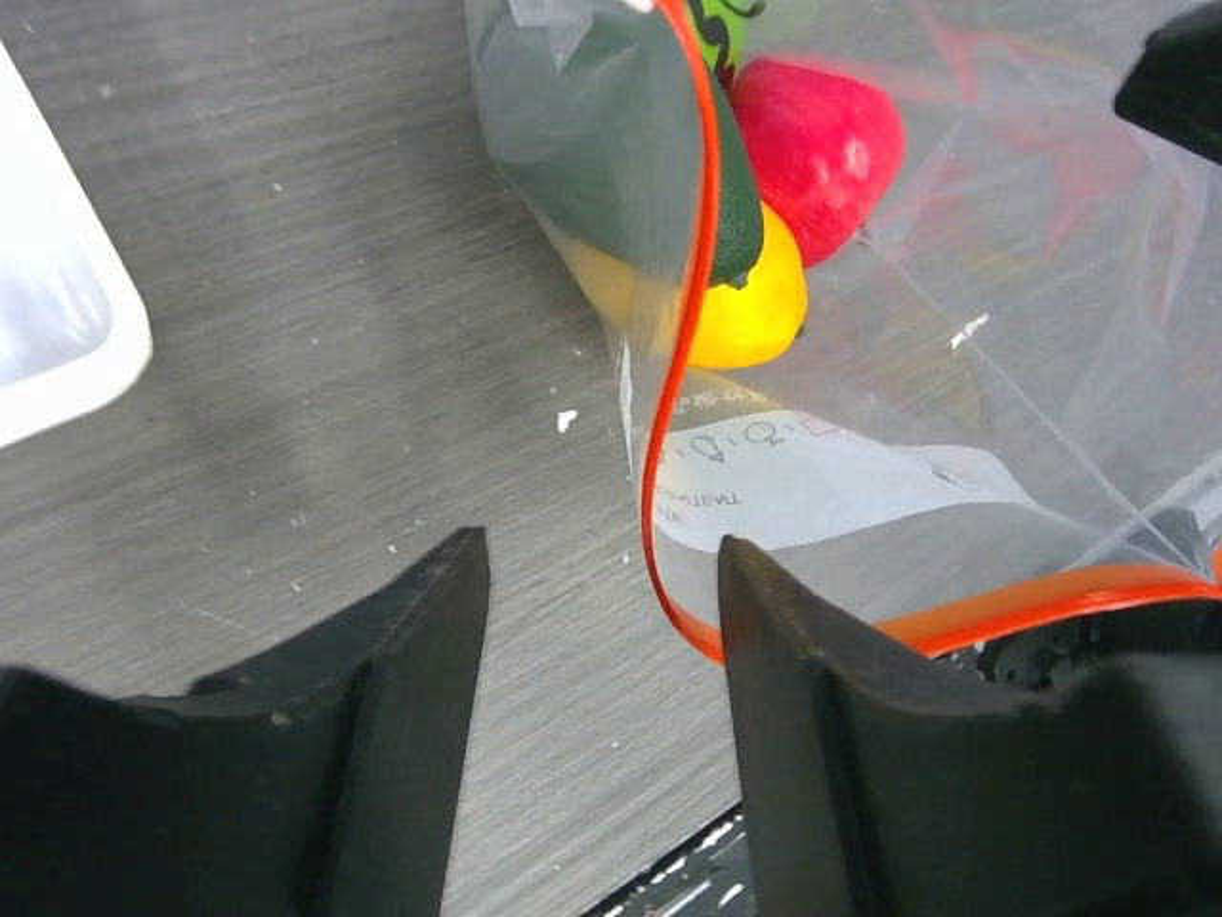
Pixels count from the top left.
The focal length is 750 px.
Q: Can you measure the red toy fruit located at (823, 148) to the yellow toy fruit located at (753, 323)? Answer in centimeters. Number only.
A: 7.2
